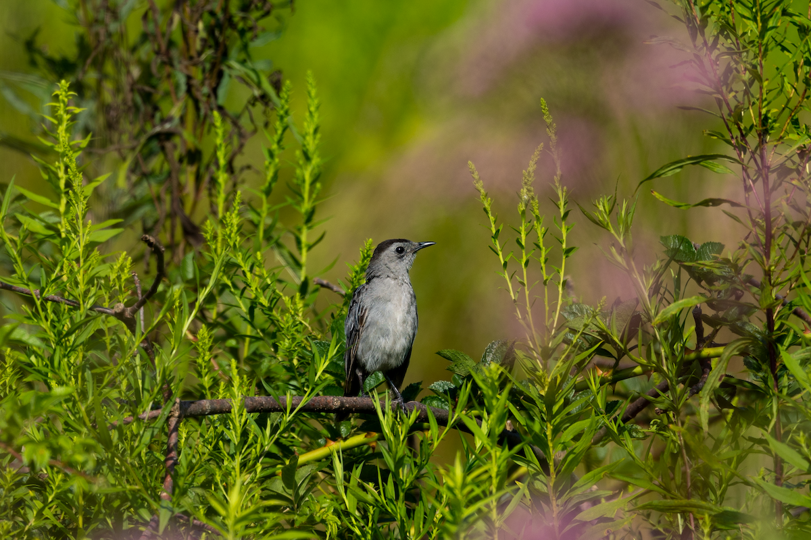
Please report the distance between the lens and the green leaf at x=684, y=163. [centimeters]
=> The green leaf at x=684, y=163 appears at a camera distance of 74.9 centimeters.
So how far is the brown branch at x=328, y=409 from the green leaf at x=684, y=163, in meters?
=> Measured point to point, the brown branch at x=328, y=409 and the green leaf at x=684, y=163 are 0.388 meters apart.
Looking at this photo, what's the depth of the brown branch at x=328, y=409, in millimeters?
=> The brown branch at x=328, y=409 has a depth from the camera of 781 millimeters.
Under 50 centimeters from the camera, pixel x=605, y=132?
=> No.
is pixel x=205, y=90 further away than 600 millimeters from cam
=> Yes.
